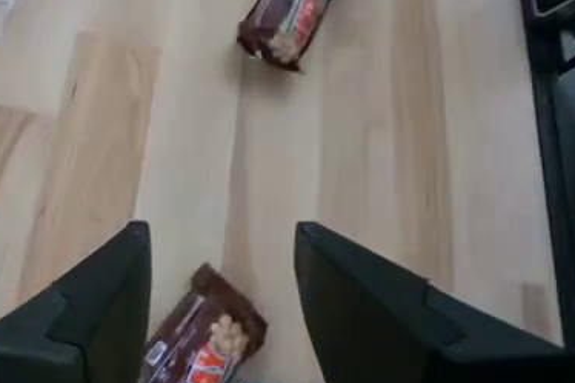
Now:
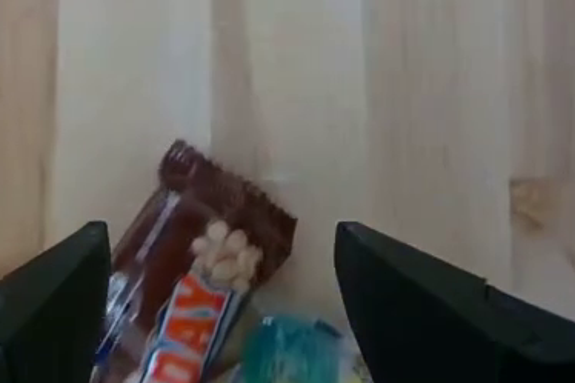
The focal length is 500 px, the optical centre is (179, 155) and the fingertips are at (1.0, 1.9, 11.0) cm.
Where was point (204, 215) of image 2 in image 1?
[218, 310]
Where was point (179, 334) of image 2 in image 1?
[198, 381]
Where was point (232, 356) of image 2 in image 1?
out of view
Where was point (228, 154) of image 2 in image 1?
[231, 276]
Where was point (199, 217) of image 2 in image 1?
[215, 310]
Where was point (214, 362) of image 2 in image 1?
out of view
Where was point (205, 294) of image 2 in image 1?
[215, 357]
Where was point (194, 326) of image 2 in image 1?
[207, 377]
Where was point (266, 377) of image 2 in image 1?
out of view
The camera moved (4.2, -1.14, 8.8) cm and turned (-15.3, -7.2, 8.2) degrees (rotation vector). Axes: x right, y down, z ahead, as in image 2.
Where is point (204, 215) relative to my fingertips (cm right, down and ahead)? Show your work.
In image 1: (218, 310)
Lens distortion: small
With the camera's turn undone = (218, 310) rotated by (15.3, 7.2, -8.2) degrees = (291, 162)
Parallax in x = 291 - 204 = 87 px
Pixels from centre = 291 - 179 = 112 px
Depth = (focal length * move right - pixels from centre * move ahead) / parallax = (500 * 4.2 - 112 * 8.8) / 87 = (2100 - 985.6) / 87 = 1114.4 / 87 = 12.8 cm
Right of the camera = (x - centre x) * depth / focal length = (204 - 179) * 12.8 / 500 = 0.6 cm
Down from the camera = (y - centre y) * depth / focal length = (215 - 155) * 12.8 / 500 = 1.5 cm
From the fingertips = (right, down, depth) - fingertips = (0.6, 1.5, 12.8) - (1.0, 1.9, 11.0) = (-0.4, -0.4, 1.8) cm
Would the fingertips close on that exact spot? no
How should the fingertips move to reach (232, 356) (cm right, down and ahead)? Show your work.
In image 1: out of view, so can't triangulate
Estimated depth ~ 13.1 cm
Right of the camera = (x - centre x) * depth / focal length = (232 - 179) * 13.1 / 500 = 1.4 cm
Down from the camera = (y - centre y) * depth / focal length = (356 - 155) * 13.1 / 500 = 5.3 cm
From the fingertips = (right, down, depth) - fingertips = (1.4, 5.3, 13.1) - (1.0, 1.9, 11.0) = (0.4, 3.4, 2.1) cm
Would the fingertips close on that exact spot? no
